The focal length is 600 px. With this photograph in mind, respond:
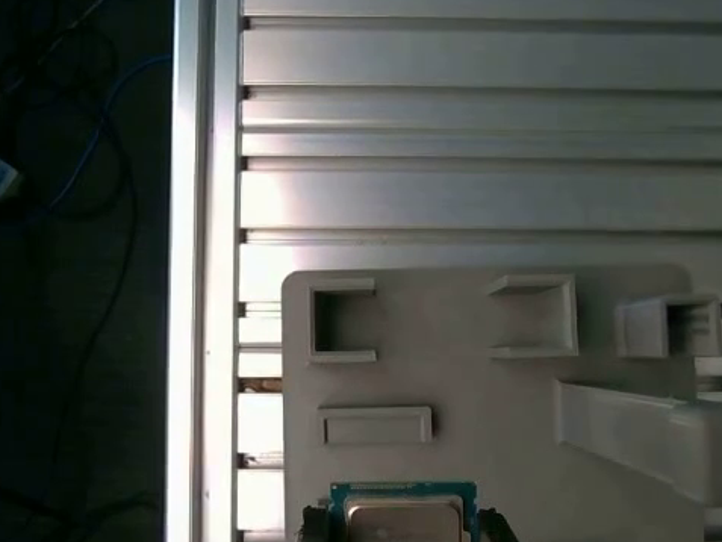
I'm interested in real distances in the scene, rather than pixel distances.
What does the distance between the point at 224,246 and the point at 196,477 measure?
0.406ft

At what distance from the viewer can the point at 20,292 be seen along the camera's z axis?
114.7 centimetres

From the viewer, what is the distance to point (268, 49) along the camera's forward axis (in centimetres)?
33.7

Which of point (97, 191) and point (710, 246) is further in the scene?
point (97, 191)

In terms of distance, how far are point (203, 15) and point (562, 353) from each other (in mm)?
264

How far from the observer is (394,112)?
13.16 inches

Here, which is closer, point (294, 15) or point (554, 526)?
point (554, 526)

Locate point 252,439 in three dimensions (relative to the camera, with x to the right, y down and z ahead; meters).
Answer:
(-0.058, 0.089, 0.312)

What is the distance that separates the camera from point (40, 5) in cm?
122.1

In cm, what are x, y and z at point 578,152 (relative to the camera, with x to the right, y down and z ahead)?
(12.0, -6.5, 33.3)

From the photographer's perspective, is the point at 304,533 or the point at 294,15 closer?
the point at 304,533

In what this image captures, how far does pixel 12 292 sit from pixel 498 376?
1.118 metres

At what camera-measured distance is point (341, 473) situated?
30.2 cm

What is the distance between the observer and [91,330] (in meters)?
1.145

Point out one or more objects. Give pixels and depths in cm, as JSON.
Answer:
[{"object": "grey tray", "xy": [456, 371], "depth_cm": 31.0}]

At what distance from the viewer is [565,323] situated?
27.7 cm

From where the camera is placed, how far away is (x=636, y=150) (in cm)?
33.3

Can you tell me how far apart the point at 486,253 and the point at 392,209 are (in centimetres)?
5.6
